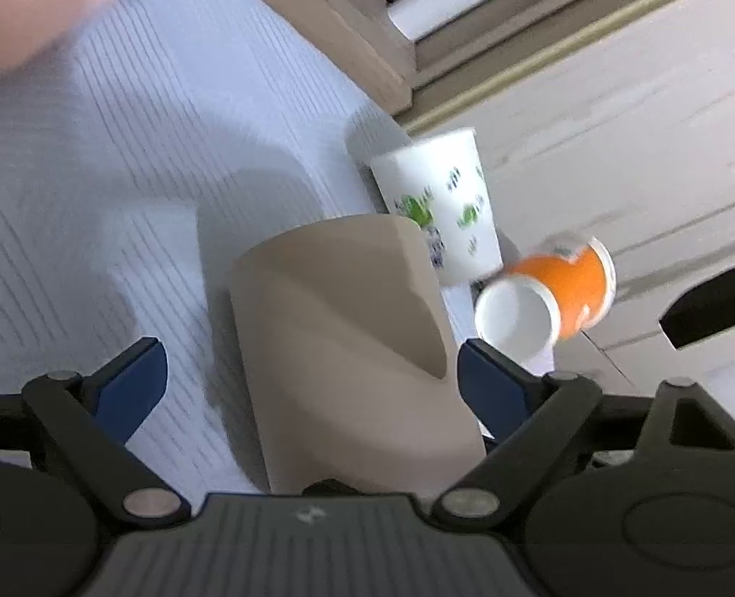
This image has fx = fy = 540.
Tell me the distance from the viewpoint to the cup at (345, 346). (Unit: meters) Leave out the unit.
0.153
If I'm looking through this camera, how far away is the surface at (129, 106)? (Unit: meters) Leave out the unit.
0.184
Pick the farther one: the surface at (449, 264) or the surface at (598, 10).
surface at (598, 10)
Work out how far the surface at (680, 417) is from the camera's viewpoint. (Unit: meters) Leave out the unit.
0.087
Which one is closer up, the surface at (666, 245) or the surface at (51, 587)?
surface at (51, 587)
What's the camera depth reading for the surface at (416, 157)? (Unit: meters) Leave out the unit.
0.271
